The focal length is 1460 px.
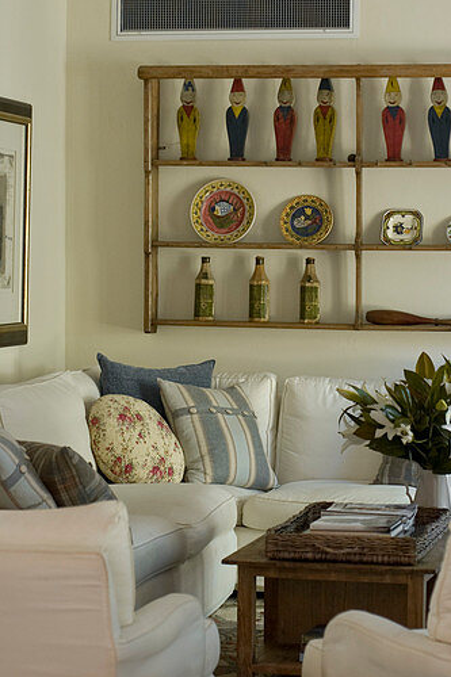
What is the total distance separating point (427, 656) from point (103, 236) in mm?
4193

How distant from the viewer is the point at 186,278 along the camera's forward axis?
22.7ft

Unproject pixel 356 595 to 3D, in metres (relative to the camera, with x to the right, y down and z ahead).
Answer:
(0.41, 0.80, 4.67)

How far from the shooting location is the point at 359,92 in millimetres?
6523

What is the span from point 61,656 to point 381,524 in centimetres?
161

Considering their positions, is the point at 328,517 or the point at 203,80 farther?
the point at 203,80

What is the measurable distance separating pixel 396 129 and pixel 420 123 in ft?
0.62

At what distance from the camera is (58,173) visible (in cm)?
694

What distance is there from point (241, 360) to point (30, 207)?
1.23 metres

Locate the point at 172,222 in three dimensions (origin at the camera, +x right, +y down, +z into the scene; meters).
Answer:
(-0.25, -0.55, 6.92)

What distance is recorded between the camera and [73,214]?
702cm

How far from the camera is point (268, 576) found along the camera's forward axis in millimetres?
4481

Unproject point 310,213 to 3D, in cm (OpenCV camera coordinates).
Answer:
(39, -58, 672)

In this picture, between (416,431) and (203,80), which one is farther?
(203,80)

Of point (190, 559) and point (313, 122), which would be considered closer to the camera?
point (190, 559)

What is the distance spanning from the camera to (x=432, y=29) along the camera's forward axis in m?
6.63

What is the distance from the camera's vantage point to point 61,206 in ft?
22.9

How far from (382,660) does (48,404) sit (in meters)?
2.52

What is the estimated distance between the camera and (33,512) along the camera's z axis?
321 centimetres

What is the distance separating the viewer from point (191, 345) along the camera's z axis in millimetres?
6951

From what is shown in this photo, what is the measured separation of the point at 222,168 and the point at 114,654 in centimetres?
395
